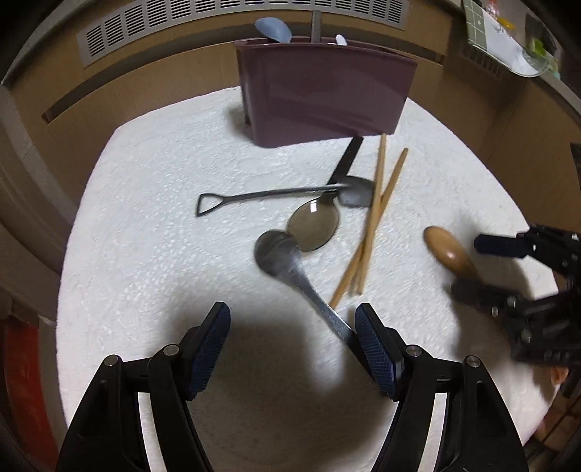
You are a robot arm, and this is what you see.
- closer: the spot at pixel (419,252) or the spot at pixel (270,177): the spot at pixel (419,252)
- 3D distance between the spot at pixel (314,236) and the spot at pixel (365,141): 15 centimetres
- point-to-point distance the spot at pixel (385,350)–the spot at pixel (435,249): 11 centimetres
- d(the spot at pixel (419,252), the spot at pixel (142,407)): 22 centimetres
